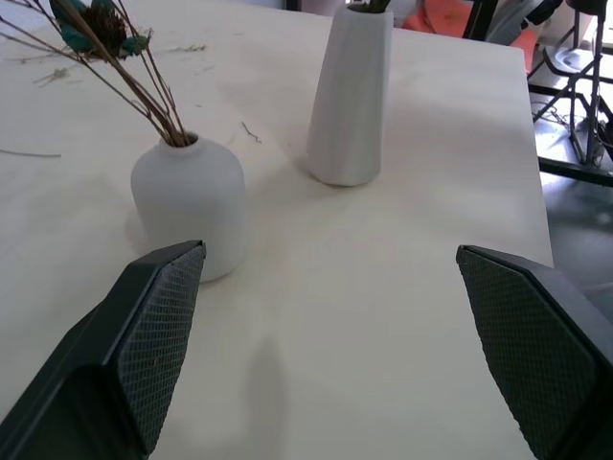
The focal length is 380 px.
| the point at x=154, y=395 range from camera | 2.8 in |
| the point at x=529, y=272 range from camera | 3.0 in |
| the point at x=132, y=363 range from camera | 2.5 in |
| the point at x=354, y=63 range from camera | 11.2 in |
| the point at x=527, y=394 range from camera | 2.8 in |
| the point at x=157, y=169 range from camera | 8.6 in |
